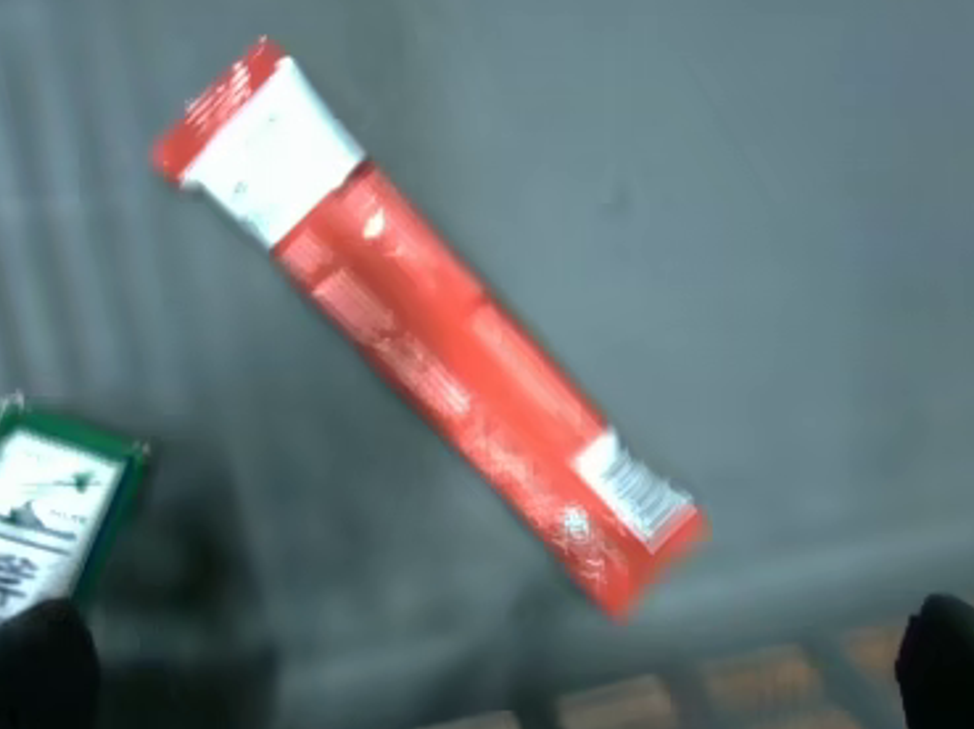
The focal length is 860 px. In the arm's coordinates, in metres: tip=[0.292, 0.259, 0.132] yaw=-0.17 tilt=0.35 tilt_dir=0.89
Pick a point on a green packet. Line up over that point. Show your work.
Green packet: pixel (17, 550)
Going straight down, the gripper lands at: (417, 417)
Offset right in the image ≈ -0.080 m
Offset up in the image ≈ -0.018 m
Image right, in the arm's axes = (cos(yaw), sin(yaw)) = (cos(-0.17), sin(-0.17)) = (0.986, -0.169)
Image up, in the arm's axes = (-sin(yaw), cos(yaw)) = (0.169, 0.986)
Move = offset right · image right + offset up · image up = -0.080 · (0.986, -0.169) + (-0.018) · (0.169, 0.986) = (-0.082, -0.004) m
Target = tip + move = (0.292, 0.259) + (-0.082, -0.004) = (0.210, 0.255) m
Distance to move = √((-0.082)² + (-0.004)²) = 0.082 m
Already lined up (within 0.02 m)? 0.082 ≥ 0.02, so no
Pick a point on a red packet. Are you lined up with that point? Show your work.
Red packet: pixel (257, 146)
Going straight down, the gripper lands at: (417, 417)
Offset right in the image ≈ -0.035 m
Offset up in the image ≈ 0.062 m
Image right, in the arm's axes = (cos(yaw), sin(yaw)) = (cos(-0.17), sin(-0.17)) = (0.986, -0.169)
Image up, in the arm's axes = (-sin(yaw), cos(yaw)) = (0.169, 0.986)
Move = offset right · image right + offset up · image up = -0.035 · (0.986, -0.169) + 0.062 · (0.169, 0.986) = (-0.024, 0.067) m
Target = tip + move = (0.292, 0.259) + (-0.024, 0.067) = (0.268, 0.326) m
Distance to move = √((-0.024)² + 0.067²) = 0.071 m
Lined up (within 0.02 m)? 0.071 ≥ 0.02, so no
